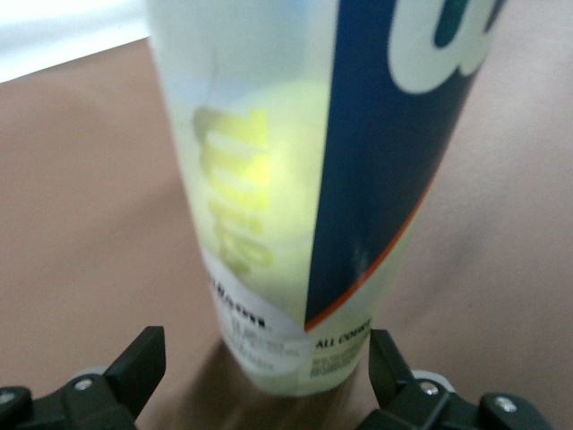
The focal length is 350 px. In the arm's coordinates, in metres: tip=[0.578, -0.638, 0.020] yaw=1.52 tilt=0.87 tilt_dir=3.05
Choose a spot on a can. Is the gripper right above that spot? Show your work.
Can: pixel (295, 197)
Going straight down, the gripper lands at: (267, 350)
Error right in the picture ≈ 0.008 m
Error up in the picture ≈ -0.008 m, after correcting for the viewing angle (in raw pixels, the point is above the landing spot)
Picture right, in the arm's axes = (cos(yaw), sin(yaw)) = (cos(1.52), sin(1.52)) = (0.051, 0.999)
Picture up, in the arm's axes = (-sin(yaw), cos(yaw)) = (-0.999, 0.051)
Move = error right × picture right + error up × picture up = 0.008 × (0.051, 0.999) + (-0.008) × (-0.999, 0.051) = (0.008, 0.008) m
Goal = tip + move = (0.578, -0.638) + (0.008, 0.008) = (0.586, -0.630) m
Distance to move = √(0.008² + 0.008²) = 0.011 m
Lined up (within 0.02 m)? 0.011 < 0.02, so yes
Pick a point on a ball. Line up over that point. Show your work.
Ball: pixel (277, 125)
Going straight down, the gripper lands at: (267, 350)
Error right in the picture ≈ 0.003 m
Error up in the picture ≈ -0.006 m, after correcting for the viewing angle (in raw pixels, the point is above the landing spot)
Picture right, in the arm's axes = (cos(yaw), sin(yaw)) = (cos(1.52), sin(1.52)) = (0.051, 0.999)
Picture up, in the arm's axes = (-sin(yaw), cos(yaw)) = (-0.999, 0.051)
Move = error right × picture right + error up × picture up = 0.003 × (0.051, 0.999) + (-0.006) × (-0.999, 0.051) = (0.006, 0.003) m
Goal = tip + move = (0.578, -0.638) + (0.006, 0.003) = (0.584, -0.635) m
Distance to move = √(0.006² + 0.003²) = 0.007 m
Lined up to begin with (within 0.02 m)? 0.007 < 0.02, so yes
